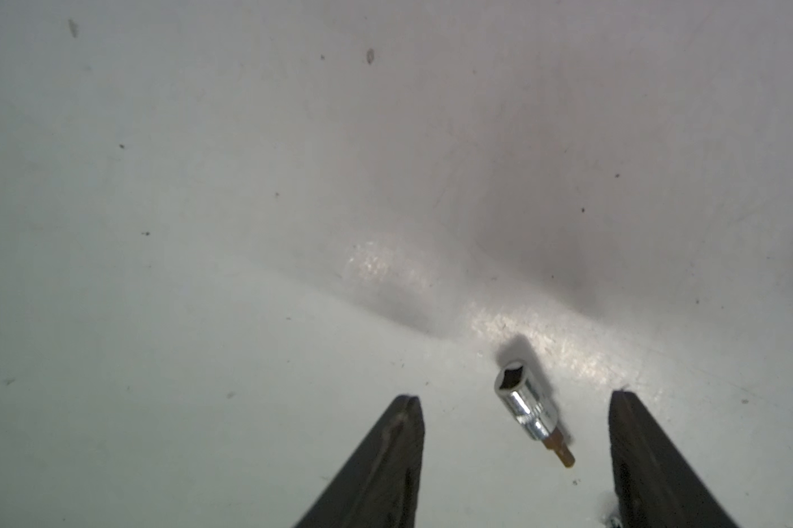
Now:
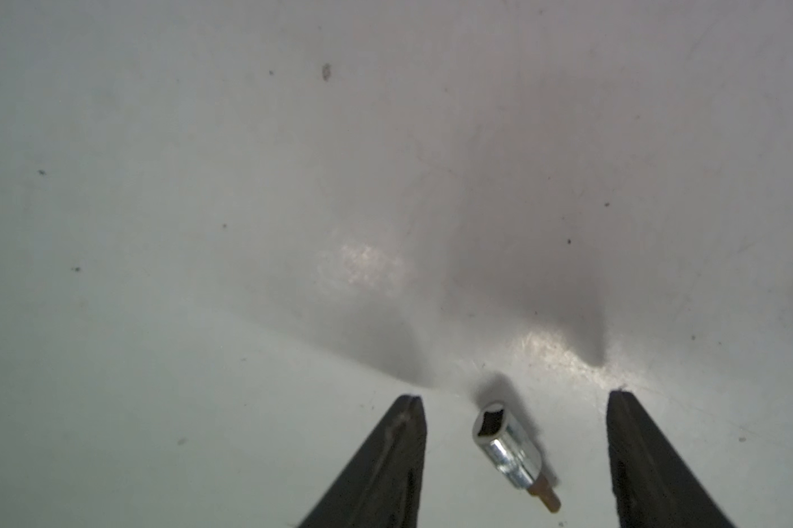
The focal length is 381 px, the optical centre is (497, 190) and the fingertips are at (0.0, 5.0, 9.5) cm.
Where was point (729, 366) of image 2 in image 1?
[731, 329]
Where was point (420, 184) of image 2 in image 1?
[449, 158]
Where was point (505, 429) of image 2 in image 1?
[524, 383]
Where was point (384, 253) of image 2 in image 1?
[415, 221]
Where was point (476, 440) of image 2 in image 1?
[497, 393]
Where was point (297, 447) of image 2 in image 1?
[331, 404]
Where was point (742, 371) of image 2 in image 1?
[743, 334]
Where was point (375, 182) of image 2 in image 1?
[409, 156]
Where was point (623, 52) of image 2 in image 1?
[630, 37]
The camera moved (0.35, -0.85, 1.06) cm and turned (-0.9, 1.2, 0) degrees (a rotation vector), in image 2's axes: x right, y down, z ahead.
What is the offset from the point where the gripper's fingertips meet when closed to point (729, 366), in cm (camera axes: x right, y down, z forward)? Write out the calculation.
In image 1: (731, 329)
Lens distortion: small
Corrected for the turn = (731, 329) rotated by (0.9, -1.2, 0) degrees = (719, 321)
Shift in y = 321 - 366 = -45 px
Pixels from centre = 321 - 190 = 131 px
Depth = (focal length × move down - pixels from centre × move ahead) / shift = (381 × (-0.85) - 131 × 1.06) / (-45) = (-323.85 - 138.86) / (-45) = -462.71 / (-45) = 10.3 cm
Right of the camera ≈ 6.3 cm
Down from the camera ≈ 4.4 cm
From the fingertips = (right, down, depth) - fingertips = (6.3, 4.4, 10.3) - (0.0, 5.0, 9.5) = (6.3, -0.6, 0.8) cm
Is that point where the fingertips would close? no
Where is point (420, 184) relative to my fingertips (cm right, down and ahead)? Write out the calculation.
In image 1: (449, 158)
Lens distortion: small
Corrected for the turn = (449, 158) rotated by (0.9, -1.2, 0) degrees = (441, 152)
Shift in y = 152 - 184 = -32 px
Pixels from centre = 152 - 190 = -38 px
Depth = (focal length × move down - pixels from centre × move ahead) / shift = (381 × (-0.85) - (-38) × 1.06) / (-32) = (-323.85 - (-40.28)) / (-32) = -283.57 / (-32) = 8.9 cm
Right of the camera = (x - centre x) × depth / focal length = (420 - 497) × 8.9 / 381 = -1.8 cm
Down from the camera = (y - centre y) × depth / focal length = (184 - 190) × 8.9 / 381 = -0.1 cm
From the fingertips = (right, down, depth) - fingertips = (-1.8, -0.1, 8.9) - (0.0, 5.0, 9.5) = (-1.8, -5.1, -0.6) cm
Is that point where the fingertips would close? no
